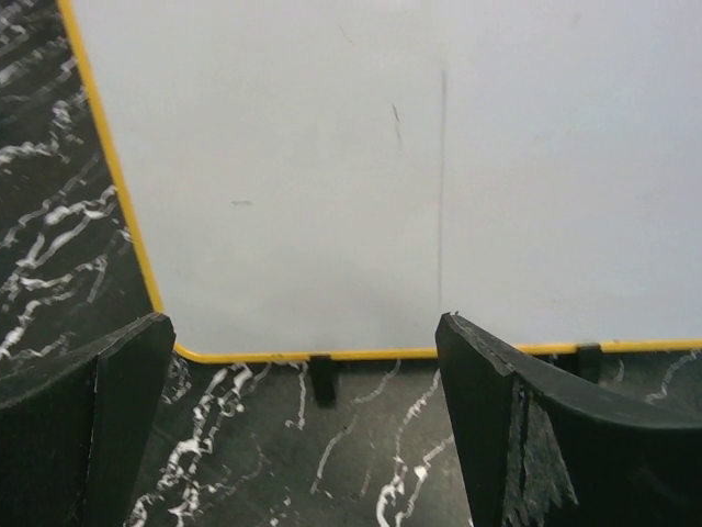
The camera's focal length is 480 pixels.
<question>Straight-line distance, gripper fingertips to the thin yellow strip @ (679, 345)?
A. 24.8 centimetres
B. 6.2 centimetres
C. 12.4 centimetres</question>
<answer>A.</answer>
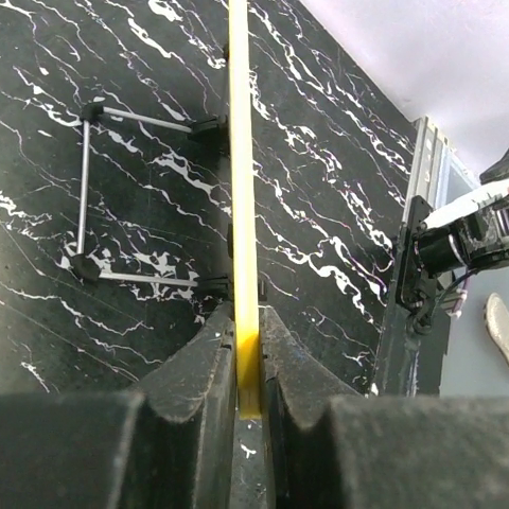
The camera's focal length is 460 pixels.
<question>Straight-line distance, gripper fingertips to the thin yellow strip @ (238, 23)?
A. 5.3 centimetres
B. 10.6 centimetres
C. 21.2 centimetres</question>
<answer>B.</answer>
